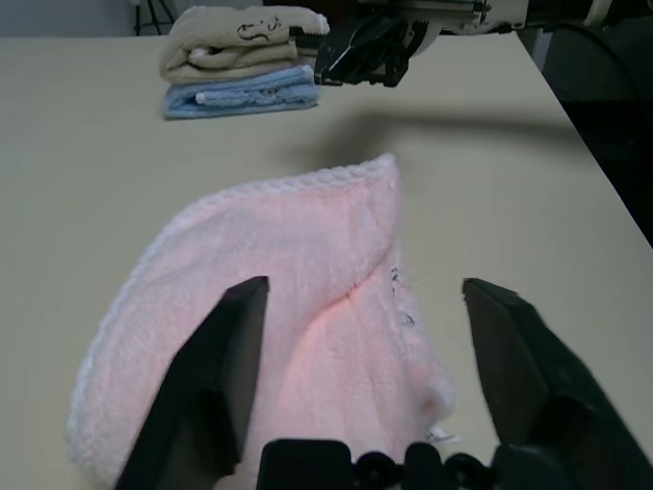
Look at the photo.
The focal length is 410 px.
Prompt: farther from camera: the surface at (529, 262) than the surface at (29, 30)? Yes or no?
Response: no

Prompt: Distance of the surface at (546, 445) from camera < 0.04 m? Yes or no?
Response: no

Prompt: In three-dimensional space, how far apart are the surface at (29, 30) and the surface at (172, 454) in m? No need to be exact.
Response: 1.99 m

Prompt: What's the depth of the surface at (243, 254) in this frame in m? No need to be exact.
Response: 0.19 m

